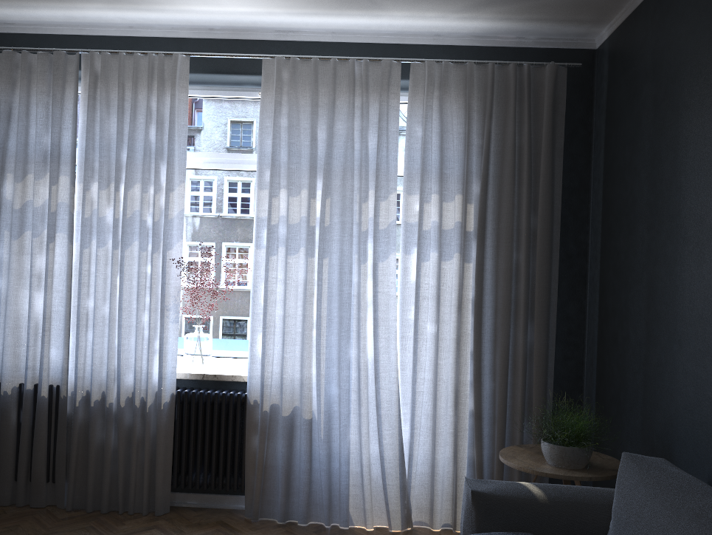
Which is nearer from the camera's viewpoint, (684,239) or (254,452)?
(684,239)

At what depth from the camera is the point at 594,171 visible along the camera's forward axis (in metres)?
4.05

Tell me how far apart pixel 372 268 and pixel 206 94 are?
1.65 meters

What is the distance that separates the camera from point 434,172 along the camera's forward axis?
3.93 meters

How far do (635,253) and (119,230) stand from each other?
115 inches

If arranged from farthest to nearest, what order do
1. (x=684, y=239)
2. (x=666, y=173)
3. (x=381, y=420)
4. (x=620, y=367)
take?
(x=381, y=420), (x=620, y=367), (x=666, y=173), (x=684, y=239)

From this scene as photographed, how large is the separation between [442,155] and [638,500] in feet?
7.28

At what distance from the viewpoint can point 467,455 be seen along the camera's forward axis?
151 inches

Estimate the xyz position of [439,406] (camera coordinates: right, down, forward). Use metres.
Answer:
(0.49, 0.82, 3.85)

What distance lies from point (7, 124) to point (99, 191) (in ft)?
2.37

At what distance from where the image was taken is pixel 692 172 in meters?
2.79

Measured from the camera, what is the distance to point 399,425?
12.7ft

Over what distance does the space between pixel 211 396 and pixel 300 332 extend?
26.7 inches

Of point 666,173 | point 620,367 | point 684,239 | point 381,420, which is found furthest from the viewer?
point 381,420

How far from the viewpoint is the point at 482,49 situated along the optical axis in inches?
162

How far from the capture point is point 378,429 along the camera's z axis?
3818mm

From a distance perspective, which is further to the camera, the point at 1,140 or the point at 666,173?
the point at 1,140

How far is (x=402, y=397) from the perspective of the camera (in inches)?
153

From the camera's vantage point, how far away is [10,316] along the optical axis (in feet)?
13.0

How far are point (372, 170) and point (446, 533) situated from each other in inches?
85.8

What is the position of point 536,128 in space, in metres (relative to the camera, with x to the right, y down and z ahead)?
(1.08, -0.83, 3.95)

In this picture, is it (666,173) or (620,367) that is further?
(620,367)

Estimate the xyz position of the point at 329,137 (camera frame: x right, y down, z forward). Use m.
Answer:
(-0.16, -0.77, 3.90)
